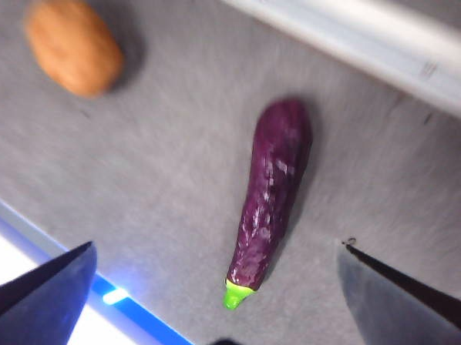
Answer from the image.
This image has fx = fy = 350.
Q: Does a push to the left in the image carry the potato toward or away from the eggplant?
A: away from
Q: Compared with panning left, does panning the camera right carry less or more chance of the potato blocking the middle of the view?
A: less
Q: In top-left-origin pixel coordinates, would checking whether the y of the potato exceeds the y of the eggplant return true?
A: no
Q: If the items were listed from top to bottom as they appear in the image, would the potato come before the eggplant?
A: yes
